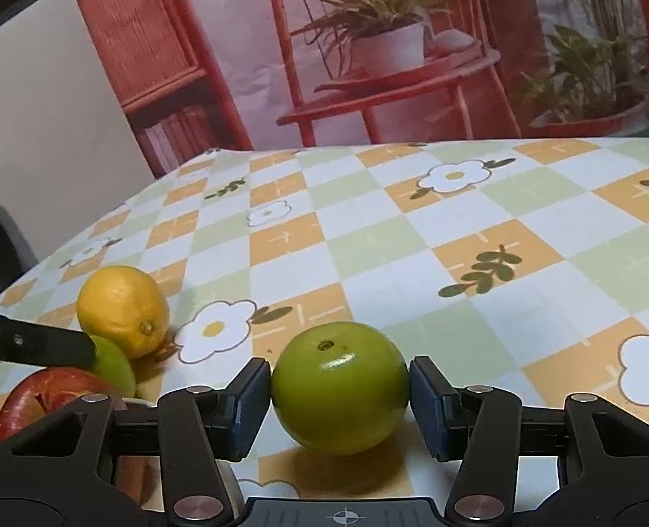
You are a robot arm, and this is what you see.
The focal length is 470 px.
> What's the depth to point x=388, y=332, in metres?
~0.225 metres
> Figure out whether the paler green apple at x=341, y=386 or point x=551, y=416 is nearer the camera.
point x=551, y=416
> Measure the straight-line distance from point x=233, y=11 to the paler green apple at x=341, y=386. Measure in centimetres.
~83.9 centimetres
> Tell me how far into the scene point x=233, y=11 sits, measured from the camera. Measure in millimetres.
~784 millimetres
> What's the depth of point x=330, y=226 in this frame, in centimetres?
~34.5 centimetres
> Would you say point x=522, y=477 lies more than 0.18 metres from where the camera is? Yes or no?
no
